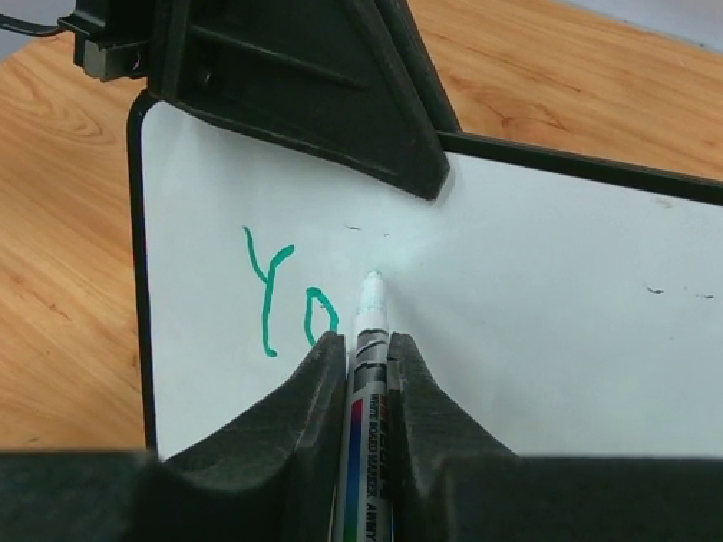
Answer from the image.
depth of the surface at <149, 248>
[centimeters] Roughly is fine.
23 cm

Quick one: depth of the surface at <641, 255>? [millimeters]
166 mm

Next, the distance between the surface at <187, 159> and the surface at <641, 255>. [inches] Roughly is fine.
6 in

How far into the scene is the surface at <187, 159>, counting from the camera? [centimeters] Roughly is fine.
21 cm

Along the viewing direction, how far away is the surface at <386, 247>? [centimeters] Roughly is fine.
19 cm

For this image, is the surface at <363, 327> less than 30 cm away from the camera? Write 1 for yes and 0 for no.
1

